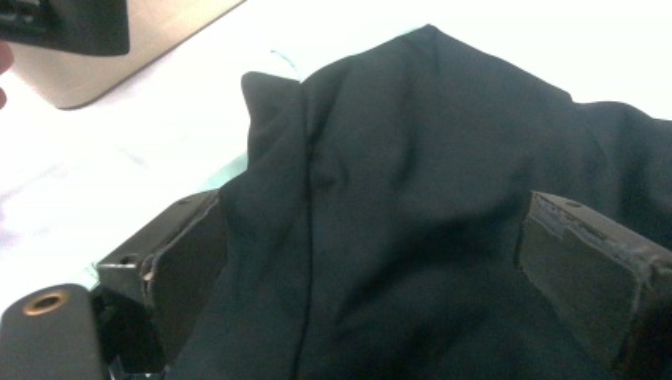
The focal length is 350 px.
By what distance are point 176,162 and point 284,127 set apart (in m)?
0.111

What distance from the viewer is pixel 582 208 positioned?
0.077 meters

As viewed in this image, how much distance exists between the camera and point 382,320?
13.7 centimetres

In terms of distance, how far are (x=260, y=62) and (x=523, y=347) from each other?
259mm

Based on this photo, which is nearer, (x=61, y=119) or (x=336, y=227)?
(x=336, y=227)

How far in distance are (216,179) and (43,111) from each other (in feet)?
0.607

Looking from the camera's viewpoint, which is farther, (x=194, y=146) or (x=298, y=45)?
(x=298, y=45)

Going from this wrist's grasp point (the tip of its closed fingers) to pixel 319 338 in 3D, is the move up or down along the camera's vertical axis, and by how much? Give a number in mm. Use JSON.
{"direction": "down", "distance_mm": 48}

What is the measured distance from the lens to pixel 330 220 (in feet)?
0.472

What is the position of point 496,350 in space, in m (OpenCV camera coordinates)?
(0.062, 0.061, 0.131)

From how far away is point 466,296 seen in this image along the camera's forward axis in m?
0.144

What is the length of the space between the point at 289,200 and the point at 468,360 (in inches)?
3.73

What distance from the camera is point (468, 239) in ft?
0.502

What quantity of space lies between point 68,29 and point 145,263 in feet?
0.569

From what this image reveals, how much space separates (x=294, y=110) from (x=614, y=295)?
126 millimetres

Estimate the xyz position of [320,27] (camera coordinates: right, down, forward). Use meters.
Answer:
(-0.012, -0.143, 0.299)

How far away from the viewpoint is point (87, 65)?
259 millimetres

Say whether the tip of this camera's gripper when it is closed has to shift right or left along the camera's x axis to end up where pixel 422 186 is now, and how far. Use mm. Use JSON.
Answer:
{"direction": "right", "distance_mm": 30}

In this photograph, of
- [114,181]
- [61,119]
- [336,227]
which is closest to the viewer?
[336,227]

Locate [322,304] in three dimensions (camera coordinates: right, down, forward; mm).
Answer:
(-5, 45, 136)

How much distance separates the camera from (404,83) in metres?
0.170

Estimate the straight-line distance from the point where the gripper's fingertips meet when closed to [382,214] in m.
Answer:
0.033

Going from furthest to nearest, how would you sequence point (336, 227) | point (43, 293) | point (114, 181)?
1. point (114, 181)
2. point (336, 227)
3. point (43, 293)

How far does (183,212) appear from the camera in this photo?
0.266 feet

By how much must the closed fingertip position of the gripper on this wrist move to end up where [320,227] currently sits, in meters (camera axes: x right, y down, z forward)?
(-0.015, 0.007, 0.032)

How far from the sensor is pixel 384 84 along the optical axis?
165 millimetres

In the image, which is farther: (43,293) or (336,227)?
(336,227)
